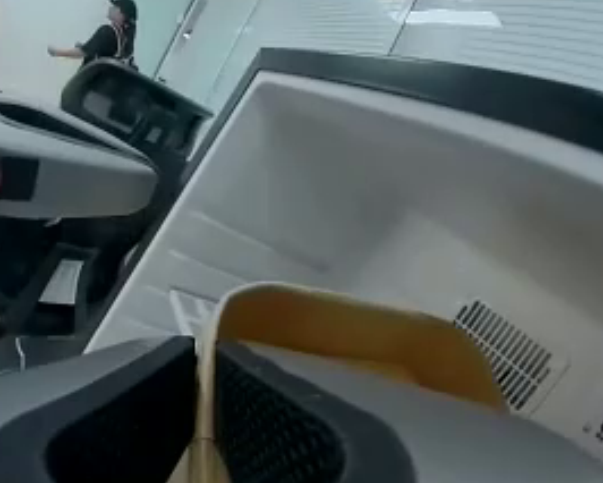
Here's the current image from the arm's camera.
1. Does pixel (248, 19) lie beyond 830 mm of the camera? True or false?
True.
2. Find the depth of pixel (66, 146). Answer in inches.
4.7 in.
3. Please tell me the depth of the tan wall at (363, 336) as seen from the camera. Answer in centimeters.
17.3 cm.
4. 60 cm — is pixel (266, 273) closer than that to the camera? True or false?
True.
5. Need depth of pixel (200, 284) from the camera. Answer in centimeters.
31.0 cm.
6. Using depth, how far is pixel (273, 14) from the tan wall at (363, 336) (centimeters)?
161.8 cm.
